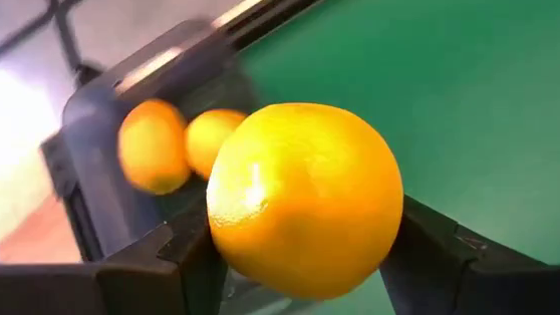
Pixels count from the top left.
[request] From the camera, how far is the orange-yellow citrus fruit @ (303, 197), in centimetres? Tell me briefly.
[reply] Around 6.7cm.
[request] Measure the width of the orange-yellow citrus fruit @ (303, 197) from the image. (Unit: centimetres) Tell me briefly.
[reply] About 4.6cm.
